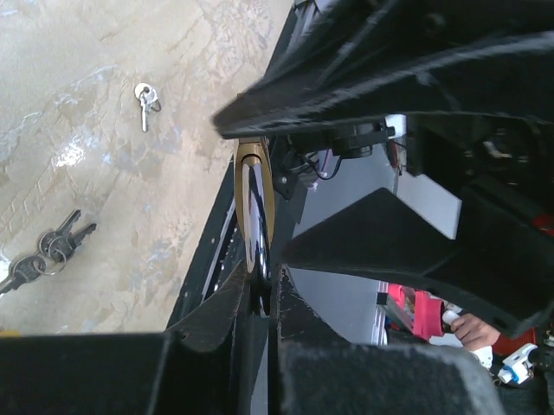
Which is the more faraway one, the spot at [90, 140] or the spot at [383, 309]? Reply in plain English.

Farther: the spot at [383, 309]

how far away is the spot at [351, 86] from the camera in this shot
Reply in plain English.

I'd say 9.8 centimeters.

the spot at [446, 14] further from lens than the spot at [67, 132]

No.

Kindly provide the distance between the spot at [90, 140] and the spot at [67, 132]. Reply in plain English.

That's roughly 1.7 centimeters.

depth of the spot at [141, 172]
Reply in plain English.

I'd estimate 30.4 centimeters.

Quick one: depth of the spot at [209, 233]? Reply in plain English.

Depth: 37.0 centimeters.

